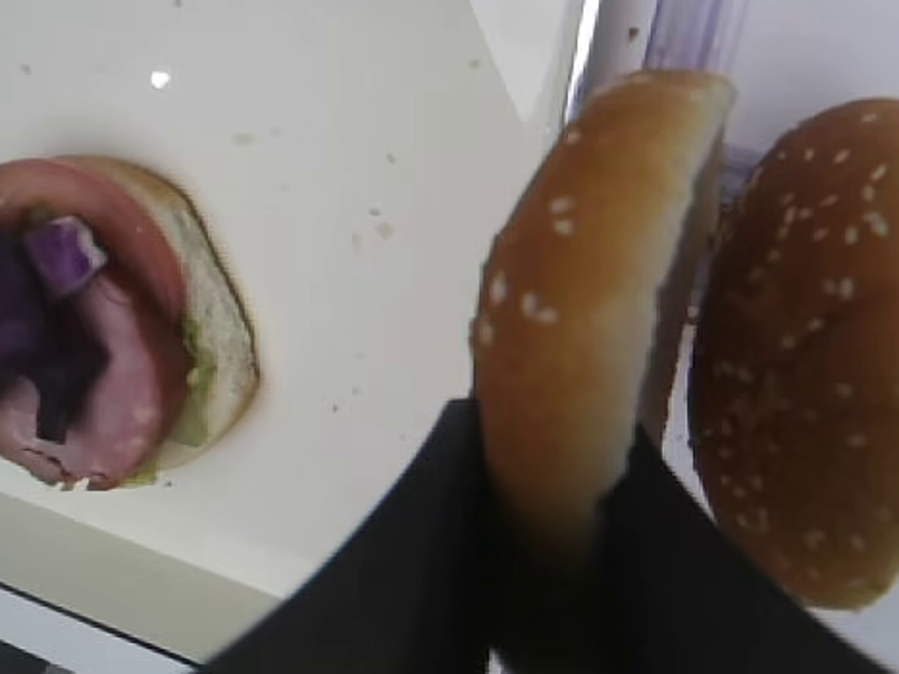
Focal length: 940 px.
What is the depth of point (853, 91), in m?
0.198
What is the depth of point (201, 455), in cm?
26.3
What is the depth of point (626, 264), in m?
0.094
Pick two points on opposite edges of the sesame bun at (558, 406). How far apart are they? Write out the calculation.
True size ≈ 6.8 cm
Endpoints: (499, 641), (643, 72)
Apparent size = √((643 − 499)² + (641 − 72)²) = 587 px
